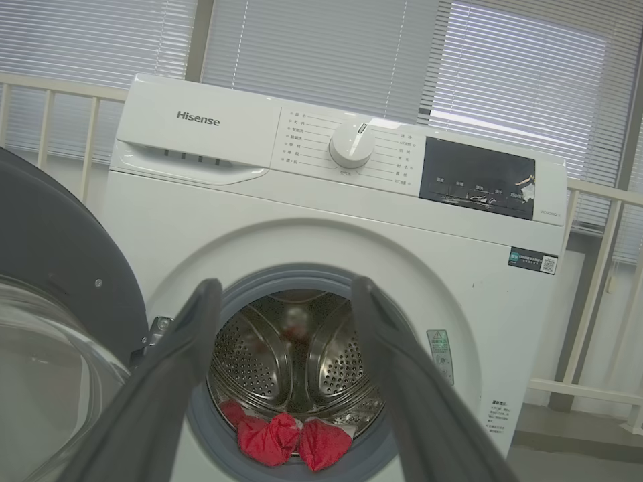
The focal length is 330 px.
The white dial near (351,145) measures 5.6cm across.
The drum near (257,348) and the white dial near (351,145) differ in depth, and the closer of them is the white dial.
